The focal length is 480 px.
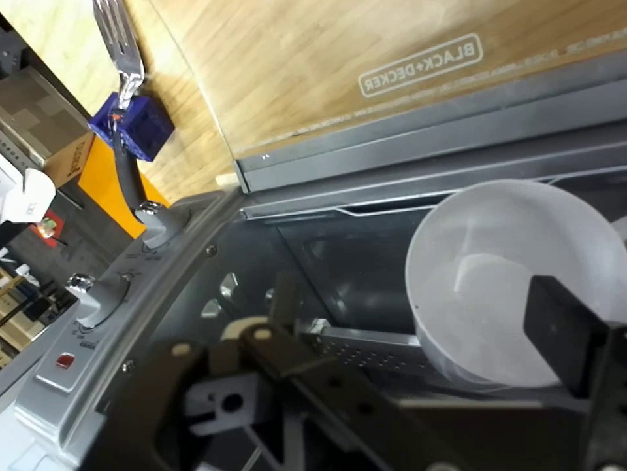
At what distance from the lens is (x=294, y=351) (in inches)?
4.35

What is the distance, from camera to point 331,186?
26.4 centimetres

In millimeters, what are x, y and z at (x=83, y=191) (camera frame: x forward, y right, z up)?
(2768, -1303, 251)

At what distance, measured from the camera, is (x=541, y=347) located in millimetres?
150

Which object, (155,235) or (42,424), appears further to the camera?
(155,235)

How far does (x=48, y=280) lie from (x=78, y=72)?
4.53m

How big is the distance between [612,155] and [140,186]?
390 millimetres

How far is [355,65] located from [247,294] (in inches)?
6.18

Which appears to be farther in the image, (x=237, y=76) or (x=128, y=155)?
(x=128, y=155)

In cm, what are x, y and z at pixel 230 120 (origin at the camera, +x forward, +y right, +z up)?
(38.1, -6.5, 9.1)

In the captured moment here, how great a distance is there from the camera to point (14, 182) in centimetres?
194.3

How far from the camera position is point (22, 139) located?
1915 millimetres

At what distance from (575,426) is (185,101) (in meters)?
0.38

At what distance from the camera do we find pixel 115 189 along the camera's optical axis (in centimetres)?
240.8

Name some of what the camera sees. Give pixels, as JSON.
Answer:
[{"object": "mug", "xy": [484, 261]}]

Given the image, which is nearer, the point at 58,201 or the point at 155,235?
the point at 155,235

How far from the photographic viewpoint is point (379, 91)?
288 millimetres

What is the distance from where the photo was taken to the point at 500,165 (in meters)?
0.20
